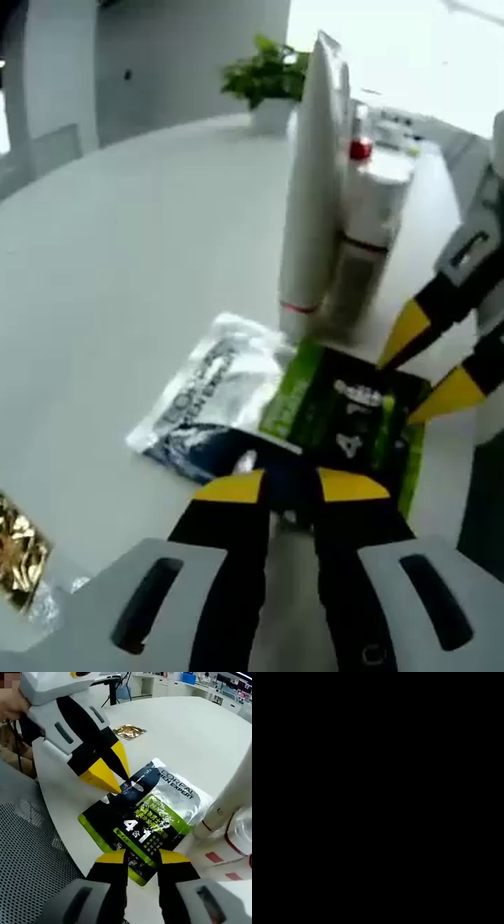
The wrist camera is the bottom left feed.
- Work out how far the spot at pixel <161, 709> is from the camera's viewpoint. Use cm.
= 37.8
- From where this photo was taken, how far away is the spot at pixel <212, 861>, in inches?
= 3.3
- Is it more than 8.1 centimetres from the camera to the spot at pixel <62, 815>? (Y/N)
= Y.
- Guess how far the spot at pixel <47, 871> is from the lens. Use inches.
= 4.7
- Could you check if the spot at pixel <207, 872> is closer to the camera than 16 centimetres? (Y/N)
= Y.
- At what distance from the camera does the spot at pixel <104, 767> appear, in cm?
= 12.3
